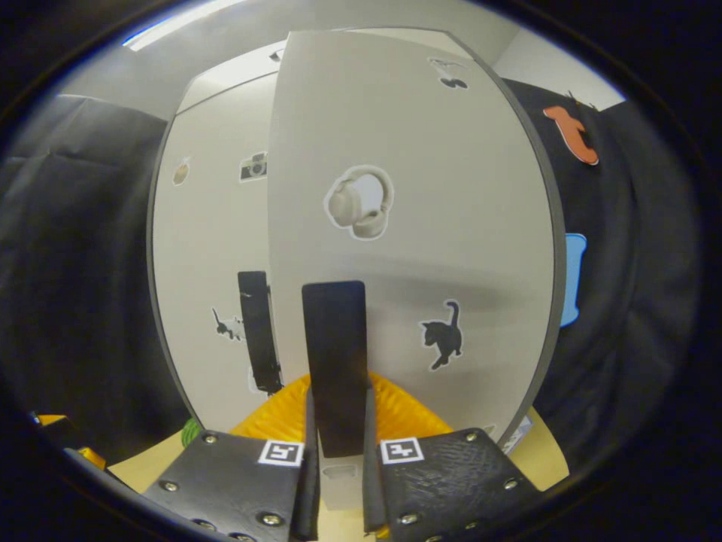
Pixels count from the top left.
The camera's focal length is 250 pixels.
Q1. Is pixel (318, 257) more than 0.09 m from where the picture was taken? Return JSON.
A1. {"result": true}

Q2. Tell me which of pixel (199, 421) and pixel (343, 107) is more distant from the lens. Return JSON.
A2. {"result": "pixel (199, 421)"}

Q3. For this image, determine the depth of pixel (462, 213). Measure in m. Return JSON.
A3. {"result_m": 0.172}

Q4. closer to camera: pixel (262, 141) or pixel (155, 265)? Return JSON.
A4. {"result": "pixel (262, 141)"}

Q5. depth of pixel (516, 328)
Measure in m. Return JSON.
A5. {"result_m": 0.189}

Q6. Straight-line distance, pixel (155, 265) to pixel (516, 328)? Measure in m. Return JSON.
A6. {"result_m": 0.460}

